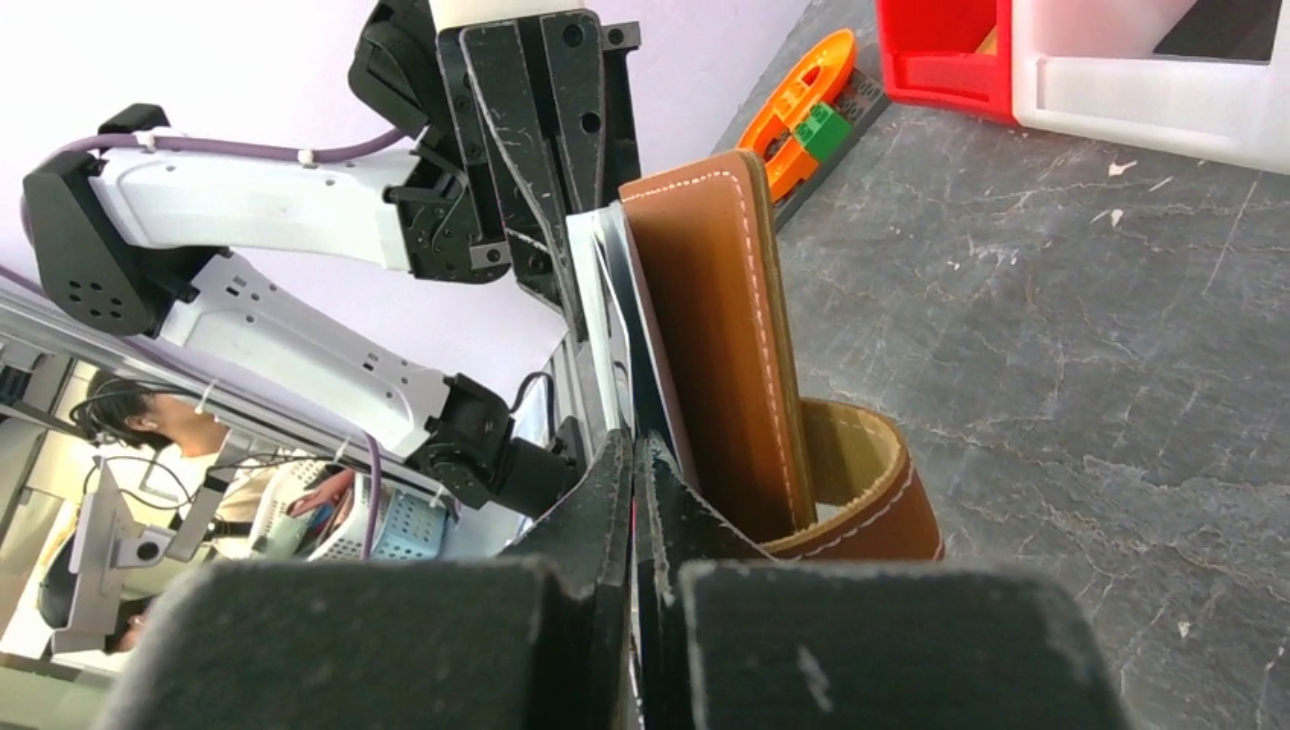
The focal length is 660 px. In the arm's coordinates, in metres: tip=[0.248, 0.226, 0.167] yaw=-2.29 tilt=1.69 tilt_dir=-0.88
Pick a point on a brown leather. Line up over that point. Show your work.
Brown leather: pixel (790, 452)
Spot straight below the gripper: (1038, 651)
Gap right in the image: about 0.022 m, ignoring height (the point only appears left of the landing spot because of the viewpoint)
Gap up in the image: about -0.005 m, ignoring height (the point only appears above the landing spot because of the viewpoint)
Image right, in the arm's axes = (cos(yaw), sin(yaw)) = (cos(-2.29), sin(-2.29)) = (-0.659, -0.752)
Image up, in the arm's axes = (-sin(yaw), cos(yaw)) = (0.752, -0.659)
Move = gap right * image right + gap up * image up = 0.022 * (-0.659, -0.752) + (-0.005) * (0.752, -0.659) = (-0.018, -0.013) m
Goal = tip + move = (0.248, 0.226) + (-0.018, -0.013) = (0.230, 0.213) m
Distance to move = sqrt((-0.018)^2 + (-0.013)^2) = 0.022 m
Lined up before moving (within 0.02 m)? 0.022 >= 0.02, so no
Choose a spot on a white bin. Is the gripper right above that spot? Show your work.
White bin: pixel (1099, 92)
Spot straight below the gripper: (1038, 651)
Gap right in the image: about 0.130 m
Gap up in the image: about 0.151 m
Image right, in the arm's axes = (cos(yaw), sin(yaw)) = (cos(-2.29), sin(-2.29)) = (-0.659, -0.752)
Image up, in the arm's axes = (-sin(yaw), cos(yaw)) = (0.752, -0.659)
Move = gap right * image right + gap up * image up = 0.130 * (-0.659, -0.752) + 0.151 * (0.752, -0.659) = (0.028, -0.197) m
Goal = tip + move = (0.248, 0.226) + (0.028, -0.197) = (0.276, 0.029) m
Distance to move = sqrt(0.028^2 + (-0.197)^2) = 0.199 m
Lined up (within 0.02 m)? 0.199 >= 0.02, so no
